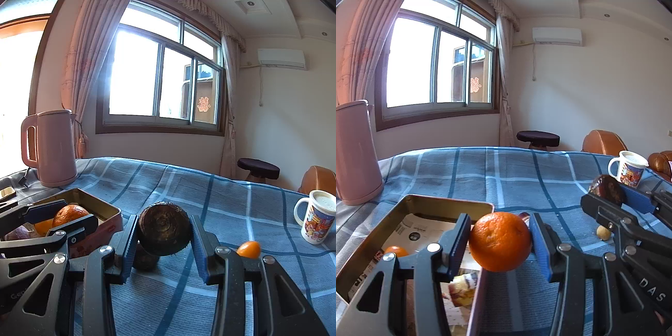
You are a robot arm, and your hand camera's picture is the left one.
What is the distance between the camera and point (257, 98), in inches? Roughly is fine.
80in
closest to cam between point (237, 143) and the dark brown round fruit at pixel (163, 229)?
the dark brown round fruit at pixel (163, 229)
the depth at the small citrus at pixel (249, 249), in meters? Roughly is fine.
0.19m
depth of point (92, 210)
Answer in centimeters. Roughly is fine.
29cm
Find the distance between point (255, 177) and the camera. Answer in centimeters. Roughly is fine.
182cm
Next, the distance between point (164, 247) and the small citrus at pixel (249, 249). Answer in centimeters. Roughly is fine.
17cm
